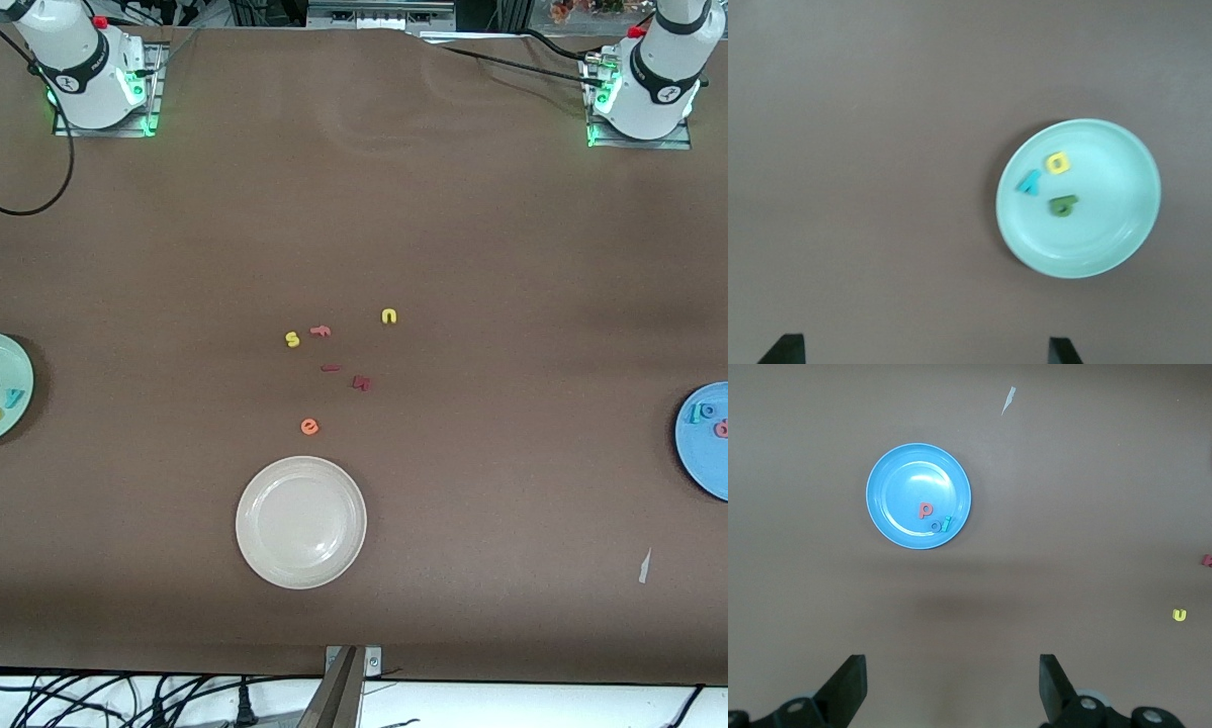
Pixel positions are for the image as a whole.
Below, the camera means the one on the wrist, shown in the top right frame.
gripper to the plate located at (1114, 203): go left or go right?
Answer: right
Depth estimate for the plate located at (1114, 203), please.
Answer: 524 mm
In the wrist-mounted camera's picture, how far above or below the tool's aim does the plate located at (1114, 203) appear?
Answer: 7 mm up
